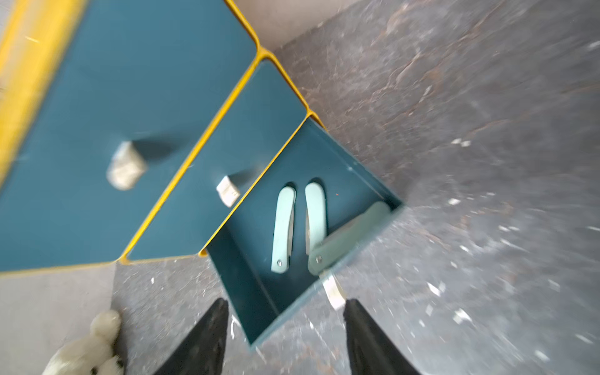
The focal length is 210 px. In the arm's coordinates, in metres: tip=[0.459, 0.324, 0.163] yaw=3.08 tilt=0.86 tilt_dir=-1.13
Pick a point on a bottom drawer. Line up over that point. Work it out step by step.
Bottom drawer: pixel (267, 294)
Where the gripper would land: (359, 274)
Error right in the picture ≈ -0.111 m
Error up in the picture ≈ -0.028 m
Picture right, in the arm's axes = (cos(yaw), sin(yaw)) = (cos(3.08), sin(3.08)) = (-0.998, 0.062)
Picture up, in the arm's axes = (-sin(yaw), cos(yaw)) = (-0.062, -0.998)
Move = error right × picture right + error up × picture up = -0.111 × (-0.998, 0.062) + (-0.028) × (-0.062, -0.998) = (0.113, 0.021) m
Target = tip + move = (0.459, 0.324) + (0.113, 0.021) = (0.572, 0.345) m
Length of the move = √(0.113² + 0.021²) = 0.115 m
Lined up before moving (within 0.02 m)? 0.115 ≥ 0.02, so no
